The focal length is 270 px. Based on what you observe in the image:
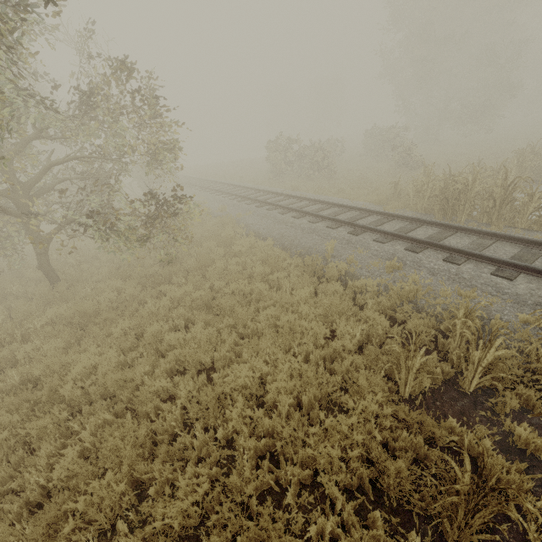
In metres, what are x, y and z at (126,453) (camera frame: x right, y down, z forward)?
(-1.99, 2.51, 3.73)

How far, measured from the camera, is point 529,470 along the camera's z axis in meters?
3.43

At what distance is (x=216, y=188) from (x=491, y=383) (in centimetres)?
1897

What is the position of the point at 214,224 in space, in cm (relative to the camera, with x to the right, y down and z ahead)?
(-281, -230, 1351)

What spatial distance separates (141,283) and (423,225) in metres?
9.35

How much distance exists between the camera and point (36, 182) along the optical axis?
309 inches

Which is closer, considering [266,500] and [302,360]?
[266,500]

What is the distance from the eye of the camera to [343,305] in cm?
627

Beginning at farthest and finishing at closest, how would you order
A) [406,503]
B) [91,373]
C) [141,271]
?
[141,271], [91,373], [406,503]

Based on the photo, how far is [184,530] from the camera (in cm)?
318

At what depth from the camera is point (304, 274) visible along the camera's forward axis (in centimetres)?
792

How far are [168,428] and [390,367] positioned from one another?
151 inches

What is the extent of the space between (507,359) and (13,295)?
1324 centimetres

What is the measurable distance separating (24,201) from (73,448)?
5826 mm

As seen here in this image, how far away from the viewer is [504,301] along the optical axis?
5.42 metres

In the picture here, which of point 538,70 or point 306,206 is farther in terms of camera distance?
point 538,70

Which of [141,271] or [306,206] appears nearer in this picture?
[141,271]

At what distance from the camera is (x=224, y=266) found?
8.93 m

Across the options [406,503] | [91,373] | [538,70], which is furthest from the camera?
[538,70]

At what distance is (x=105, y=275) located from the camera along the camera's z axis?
31.1 ft

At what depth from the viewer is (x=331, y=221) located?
404 inches
